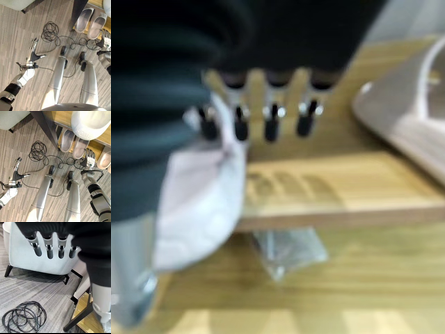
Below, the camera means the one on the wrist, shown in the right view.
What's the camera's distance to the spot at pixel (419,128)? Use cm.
16.2 cm

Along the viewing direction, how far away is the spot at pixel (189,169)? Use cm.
16.5 cm

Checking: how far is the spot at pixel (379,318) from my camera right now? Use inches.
9.7 in

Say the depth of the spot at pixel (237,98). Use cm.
12.6 cm

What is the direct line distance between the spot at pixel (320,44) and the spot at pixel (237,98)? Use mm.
61 mm

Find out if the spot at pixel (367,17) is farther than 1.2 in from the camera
yes

